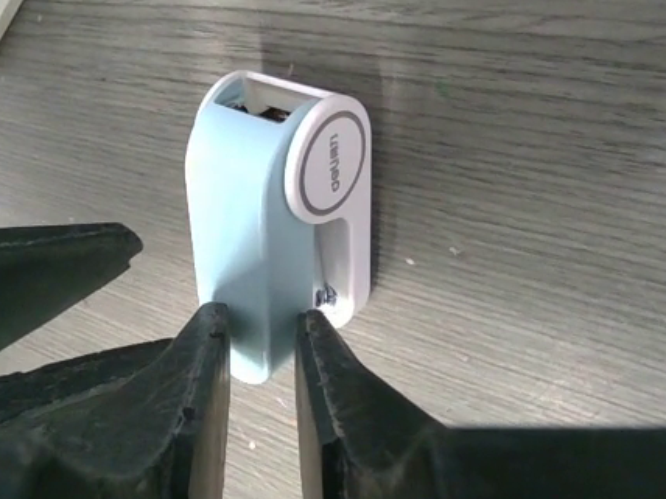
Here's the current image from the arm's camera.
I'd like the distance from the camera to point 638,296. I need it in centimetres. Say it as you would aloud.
thirteen centimetres
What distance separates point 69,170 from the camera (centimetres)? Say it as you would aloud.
twenty centimetres
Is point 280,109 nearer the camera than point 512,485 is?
no
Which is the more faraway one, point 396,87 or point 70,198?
point 70,198
